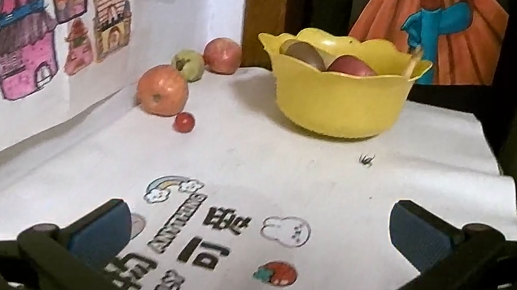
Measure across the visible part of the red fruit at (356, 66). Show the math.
Actual span ≈ 4.9 cm
Edges: (332, 62), (373, 70)
Apparent span = √((373 − 332)² + (70 − 62)²) = 42 px
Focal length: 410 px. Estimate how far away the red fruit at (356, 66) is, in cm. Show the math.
Distance = focal length × actual span / apparent span = 410 × 4.9 / 42 = 47.8 cm
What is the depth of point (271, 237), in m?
0.316
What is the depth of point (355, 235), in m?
0.327
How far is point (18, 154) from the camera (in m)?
0.338
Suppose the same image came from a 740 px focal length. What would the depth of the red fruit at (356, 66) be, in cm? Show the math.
Distance = focal length × actual span / apparent span = 740 × 4.9 / 42 = 86.3 cm
